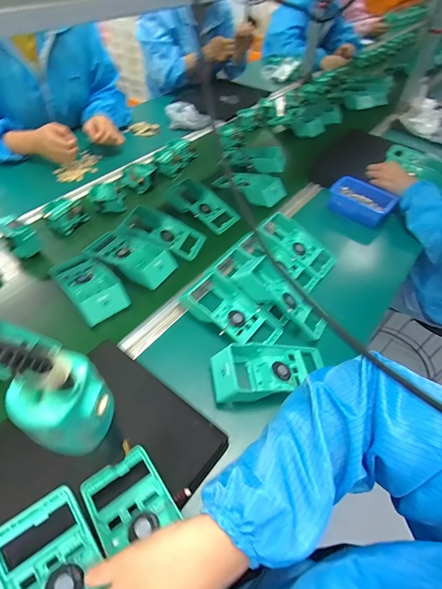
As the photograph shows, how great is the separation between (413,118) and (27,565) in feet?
5.13

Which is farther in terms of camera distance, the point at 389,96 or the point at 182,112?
the point at 389,96

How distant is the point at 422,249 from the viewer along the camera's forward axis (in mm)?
797

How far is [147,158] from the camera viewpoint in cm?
90.2

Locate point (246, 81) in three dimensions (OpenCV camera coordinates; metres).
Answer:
(0.102, -0.850, 1.327)

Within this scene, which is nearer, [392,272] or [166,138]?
[392,272]

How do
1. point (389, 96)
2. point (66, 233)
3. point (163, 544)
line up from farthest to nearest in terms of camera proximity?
point (389, 96) > point (66, 233) > point (163, 544)

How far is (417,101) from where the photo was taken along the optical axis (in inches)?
52.23

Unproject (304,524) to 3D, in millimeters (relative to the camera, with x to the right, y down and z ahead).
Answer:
(68, 190, 273)

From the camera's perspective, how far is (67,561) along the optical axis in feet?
1.05

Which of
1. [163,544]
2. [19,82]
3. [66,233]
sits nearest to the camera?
[163,544]

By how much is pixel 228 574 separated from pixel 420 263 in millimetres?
812

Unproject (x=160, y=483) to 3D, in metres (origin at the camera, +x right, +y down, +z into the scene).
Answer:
(-0.071, 0.221, 0.387)

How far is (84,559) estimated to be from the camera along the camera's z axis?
32.5 centimetres

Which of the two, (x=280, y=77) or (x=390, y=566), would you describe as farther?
(x=280, y=77)

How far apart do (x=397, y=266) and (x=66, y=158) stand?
3.032 ft

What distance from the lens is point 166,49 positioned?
1239mm

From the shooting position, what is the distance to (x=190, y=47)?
3.958 ft

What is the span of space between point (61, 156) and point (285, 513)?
0.96 meters

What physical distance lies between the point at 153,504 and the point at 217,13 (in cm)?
153.6

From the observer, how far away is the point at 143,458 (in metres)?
0.40

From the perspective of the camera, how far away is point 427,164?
0.98 meters

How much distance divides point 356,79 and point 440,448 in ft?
5.42
